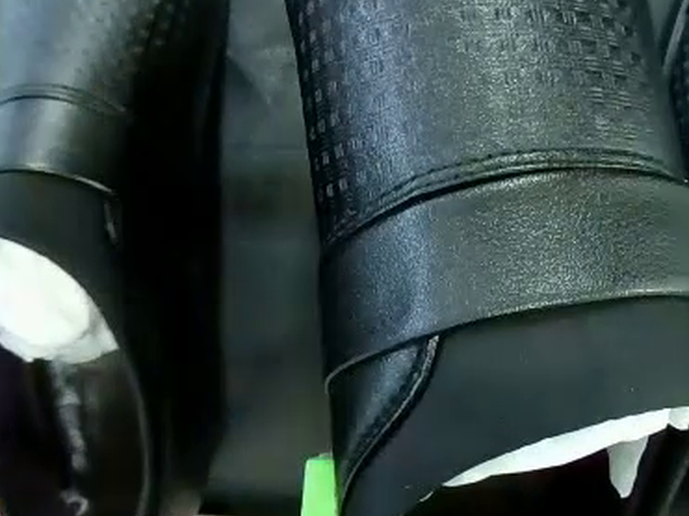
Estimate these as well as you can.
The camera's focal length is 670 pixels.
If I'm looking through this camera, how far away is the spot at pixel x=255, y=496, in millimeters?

It's 251 millimeters away.

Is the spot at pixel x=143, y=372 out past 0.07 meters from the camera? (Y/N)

Y

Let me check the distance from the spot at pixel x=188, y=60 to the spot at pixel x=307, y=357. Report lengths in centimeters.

approx 11.4 centimeters

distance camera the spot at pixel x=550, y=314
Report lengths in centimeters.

It's roughly 10.2 centimeters from the lens.

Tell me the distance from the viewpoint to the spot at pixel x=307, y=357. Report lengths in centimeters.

Looks like 24.3 centimeters.

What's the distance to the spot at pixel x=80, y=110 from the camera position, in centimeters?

Somewhere near 15.7 centimeters.

